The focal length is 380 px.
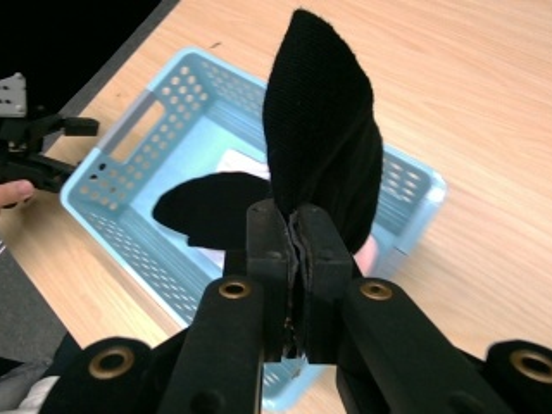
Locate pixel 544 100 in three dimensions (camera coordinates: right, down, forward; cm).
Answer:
(25.1, -10.0, 36.7)

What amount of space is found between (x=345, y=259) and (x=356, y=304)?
1.0cm

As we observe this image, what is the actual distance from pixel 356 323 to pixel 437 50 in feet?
1.387

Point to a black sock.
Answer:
(323, 130)

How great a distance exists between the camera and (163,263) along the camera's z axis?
393mm

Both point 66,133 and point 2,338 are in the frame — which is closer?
point 66,133

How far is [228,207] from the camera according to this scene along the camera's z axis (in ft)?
1.201

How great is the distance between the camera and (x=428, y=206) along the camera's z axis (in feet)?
0.901

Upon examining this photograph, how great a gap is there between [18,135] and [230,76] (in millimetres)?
229

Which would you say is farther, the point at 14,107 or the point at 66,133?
the point at 66,133

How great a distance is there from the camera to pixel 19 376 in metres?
0.513

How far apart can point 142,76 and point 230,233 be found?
0.296 metres

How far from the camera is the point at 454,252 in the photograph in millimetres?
341

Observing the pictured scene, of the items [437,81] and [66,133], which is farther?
[66,133]

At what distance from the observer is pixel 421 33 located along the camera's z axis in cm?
42.3

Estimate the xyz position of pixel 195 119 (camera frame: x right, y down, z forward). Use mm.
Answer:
(-96, -104, 441)

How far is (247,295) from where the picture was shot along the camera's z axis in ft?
0.227

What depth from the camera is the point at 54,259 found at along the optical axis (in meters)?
0.433
